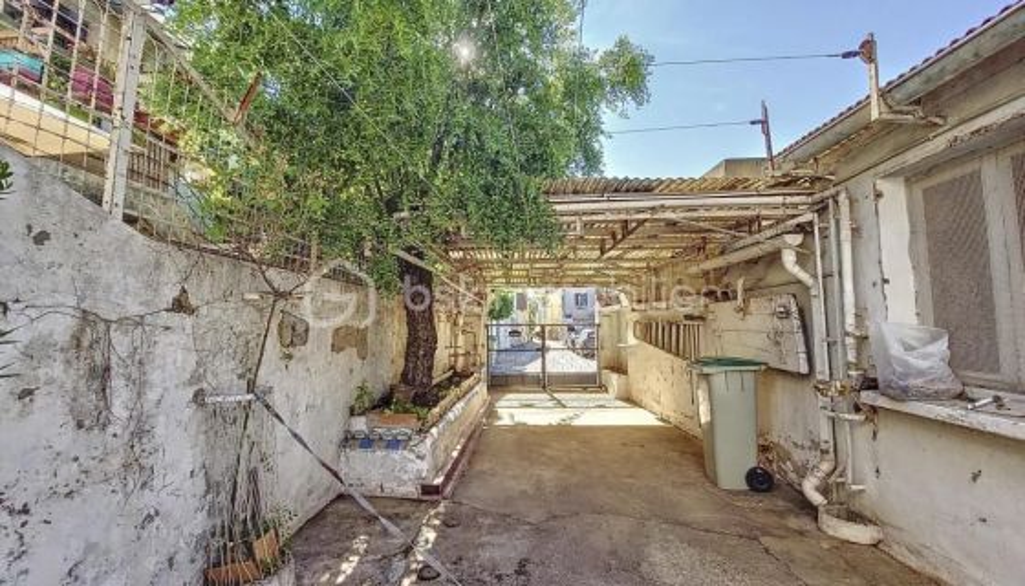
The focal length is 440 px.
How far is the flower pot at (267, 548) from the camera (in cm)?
295.7
